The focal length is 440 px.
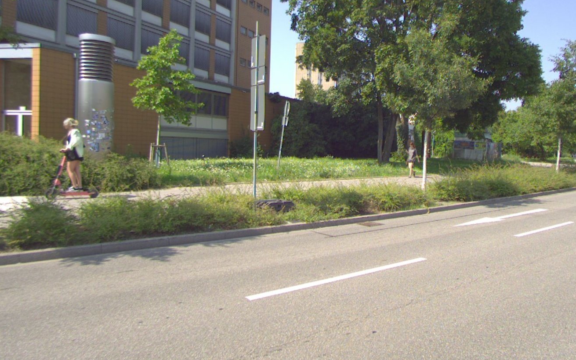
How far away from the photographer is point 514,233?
26.9ft

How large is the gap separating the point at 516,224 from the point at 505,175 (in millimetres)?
6739

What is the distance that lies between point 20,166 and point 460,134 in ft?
113

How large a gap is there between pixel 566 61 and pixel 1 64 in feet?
83.8

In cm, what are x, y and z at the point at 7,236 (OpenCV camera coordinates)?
(-388, 75, 639)

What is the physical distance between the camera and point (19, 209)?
22.5ft

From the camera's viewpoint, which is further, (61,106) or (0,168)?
(61,106)

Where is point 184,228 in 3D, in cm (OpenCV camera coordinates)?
(-184, 83, 799)

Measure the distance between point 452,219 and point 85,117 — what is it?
10.3 m

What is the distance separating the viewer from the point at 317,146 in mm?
32236

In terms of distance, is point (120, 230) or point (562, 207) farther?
point (562, 207)

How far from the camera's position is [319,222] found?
359 inches

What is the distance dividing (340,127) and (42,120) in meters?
23.0

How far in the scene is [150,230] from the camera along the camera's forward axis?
767cm

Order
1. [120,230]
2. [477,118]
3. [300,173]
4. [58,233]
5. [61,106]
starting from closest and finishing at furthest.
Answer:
[58,233], [120,230], [300,173], [61,106], [477,118]

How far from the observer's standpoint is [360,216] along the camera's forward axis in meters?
9.82

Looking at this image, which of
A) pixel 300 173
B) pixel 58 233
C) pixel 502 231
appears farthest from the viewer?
pixel 300 173

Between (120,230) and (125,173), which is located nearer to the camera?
(120,230)

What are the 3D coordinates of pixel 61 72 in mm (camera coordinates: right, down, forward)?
(-9591, -4428, 19002)

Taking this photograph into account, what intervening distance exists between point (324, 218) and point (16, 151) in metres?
8.20

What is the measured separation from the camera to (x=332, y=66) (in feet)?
77.5

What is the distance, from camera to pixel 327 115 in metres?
36.4

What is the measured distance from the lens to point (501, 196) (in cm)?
1415
